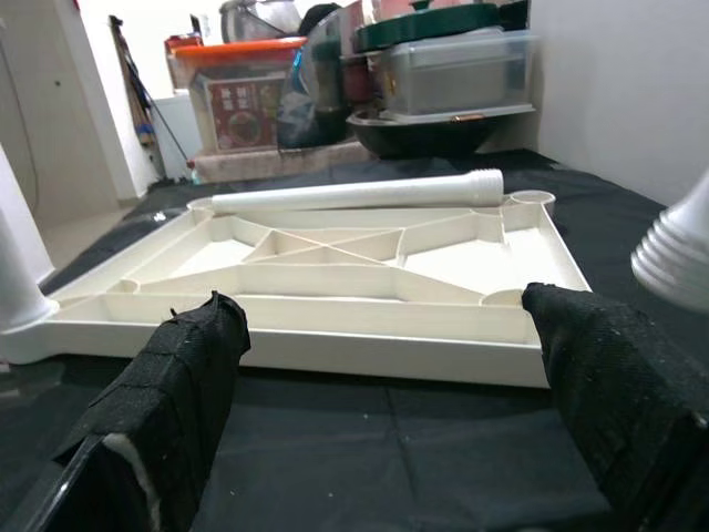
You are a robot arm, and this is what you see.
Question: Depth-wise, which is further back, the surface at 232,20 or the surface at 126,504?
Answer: The surface at 232,20.

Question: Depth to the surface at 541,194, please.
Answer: Around 0.55m.

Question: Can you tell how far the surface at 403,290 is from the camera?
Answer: Around 0.39m.

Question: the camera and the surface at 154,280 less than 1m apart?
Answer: Yes.

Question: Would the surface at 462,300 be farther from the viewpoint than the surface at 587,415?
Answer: Yes.

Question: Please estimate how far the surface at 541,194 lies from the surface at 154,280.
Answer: Around 0.45m.

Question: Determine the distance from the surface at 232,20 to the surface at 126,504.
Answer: Around 1.79m.

